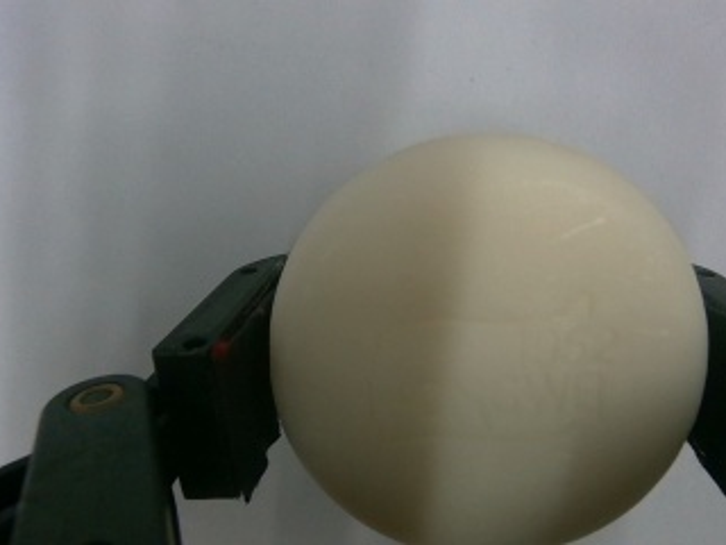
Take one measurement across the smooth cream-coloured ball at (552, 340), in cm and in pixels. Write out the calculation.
True size: about 6.6 cm
Opposite edges: (271, 340), (706, 340)
Apparent size = 706 - 271 = 435 px
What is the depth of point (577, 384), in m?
0.067
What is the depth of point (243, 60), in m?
0.100
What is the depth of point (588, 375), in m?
0.067
